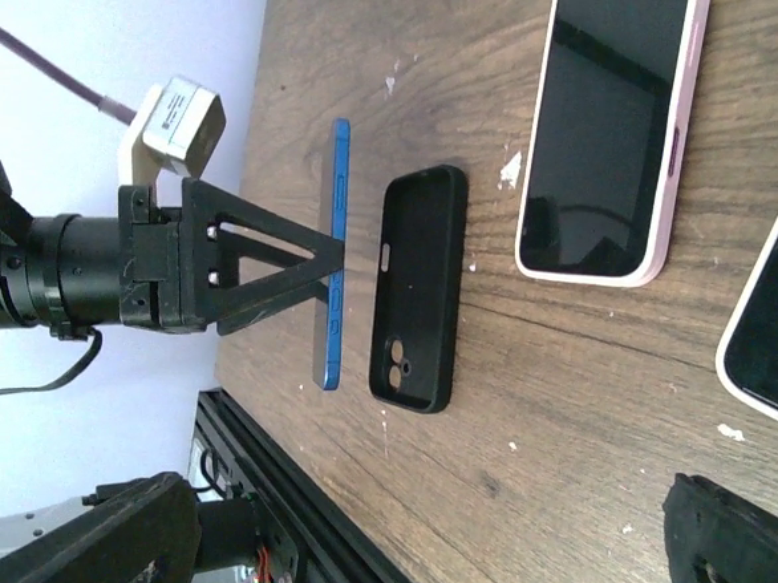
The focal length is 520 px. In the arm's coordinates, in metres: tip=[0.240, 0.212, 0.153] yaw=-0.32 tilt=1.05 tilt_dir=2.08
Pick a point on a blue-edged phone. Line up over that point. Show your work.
Blue-edged phone: pixel (335, 165)
Where the gripper would land: (751, 463)
Gap right in the image ≈ -0.141 m
Gap up in the image ≈ 0.141 m
Image right, in the arm's axes = (cos(yaw), sin(yaw)) = (cos(-0.32), sin(-0.32)) = (0.949, -0.315)
Image up, in the arm's axes = (-sin(yaw), cos(yaw)) = (0.315, 0.949)
Move = gap right × image right + gap up × image up = -0.141 × (0.949, -0.315) + 0.141 × (0.315, 0.949) = (-0.089, 0.178) m
Goal = tip + move = (0.240, 0.212) + (-0.089, 0.178) = (0.151, 0.390) m
Length of the move = √((-0.089)² + 0.178²) = 0.199 m
Lined up before the move (within 0.02 m)? 0.199 ≥ 0.02, so no
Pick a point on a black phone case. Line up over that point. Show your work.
Black phone case: pixel (417, 298)
Where the gripper would land: (751, 463)
Gap right in the image ≈ -0.184 m
Gap up in the image ≈ 0.092 m
Image right, in the arm's axes = (cos(yaw), sin(yaw)) = (cos(-0.32), sin(-0.32)) = (0.949, -0.315)
Image up, in the arm's axes = (-sin(yaw), cos(yaw)) = (0.315, 0.949)
Move = gap right × image right + gap up × image up = -0.184 × (0.949, -0.315) + 0.092 × (0.315, 0.949) = (-0.146, 0.145) m
Goal = tip + move = (0.240, 0.212) + (-0.146, 0.145) = (0.094, 0.357) m
Length of the move = √((-0.146)² + 0.145²) = 0.206 m
Lined up before the move (within 0.02 m)? 0.206 ≥ 0.02, so no
